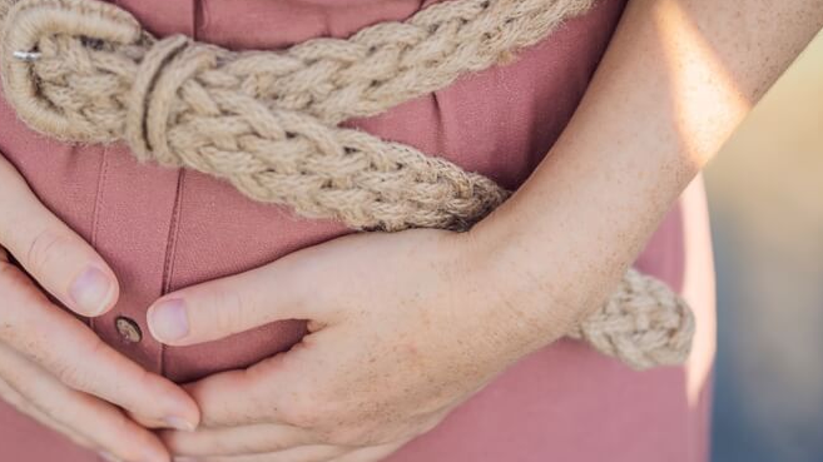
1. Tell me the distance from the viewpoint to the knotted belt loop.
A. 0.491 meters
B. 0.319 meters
A
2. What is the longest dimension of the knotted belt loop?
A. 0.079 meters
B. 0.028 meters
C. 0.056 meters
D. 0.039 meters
D
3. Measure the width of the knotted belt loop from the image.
0.015 meters
